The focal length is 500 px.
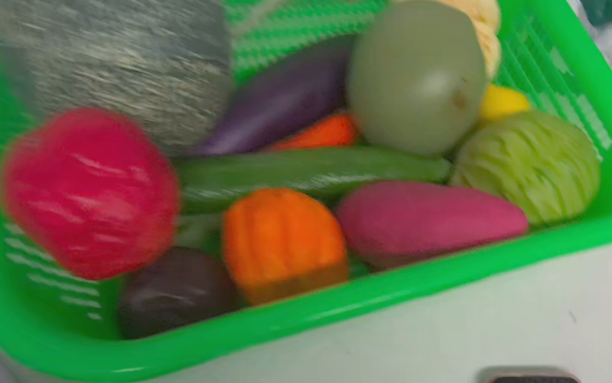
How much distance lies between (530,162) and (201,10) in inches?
7.71

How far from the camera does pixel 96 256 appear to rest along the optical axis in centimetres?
21.4

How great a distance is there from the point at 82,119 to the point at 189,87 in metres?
0.06

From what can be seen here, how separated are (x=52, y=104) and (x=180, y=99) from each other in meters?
0.06

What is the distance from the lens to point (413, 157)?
0.33 m

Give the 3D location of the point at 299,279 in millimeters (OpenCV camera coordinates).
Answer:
(-2, 44, 259)

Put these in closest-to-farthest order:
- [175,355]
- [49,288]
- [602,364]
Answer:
1. [175,355]
2. [49,288]
3. [602,364]

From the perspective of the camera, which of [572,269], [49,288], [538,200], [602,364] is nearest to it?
[49,288]

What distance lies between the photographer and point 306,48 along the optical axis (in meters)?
0.36

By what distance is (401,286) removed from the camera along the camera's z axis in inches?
9.31

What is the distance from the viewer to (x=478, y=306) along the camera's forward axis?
34.0cm

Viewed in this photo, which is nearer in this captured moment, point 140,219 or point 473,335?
point 140,219

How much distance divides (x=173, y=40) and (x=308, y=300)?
129 mm

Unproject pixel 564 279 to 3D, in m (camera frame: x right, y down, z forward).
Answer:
(0.200, 0.064, 0.361)

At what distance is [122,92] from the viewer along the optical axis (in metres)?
0.24

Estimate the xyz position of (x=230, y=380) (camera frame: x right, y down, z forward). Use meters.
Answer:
(-0.044, 0.107, 0.293)

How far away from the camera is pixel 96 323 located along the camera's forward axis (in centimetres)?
25.6

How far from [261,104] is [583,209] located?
213mm

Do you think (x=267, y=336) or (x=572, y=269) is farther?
(x=572, y=269)

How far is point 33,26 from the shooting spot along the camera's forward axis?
23.2 cm

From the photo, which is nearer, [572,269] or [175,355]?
[175,355]

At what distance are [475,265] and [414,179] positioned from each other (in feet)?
0.27

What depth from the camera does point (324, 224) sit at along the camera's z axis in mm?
274
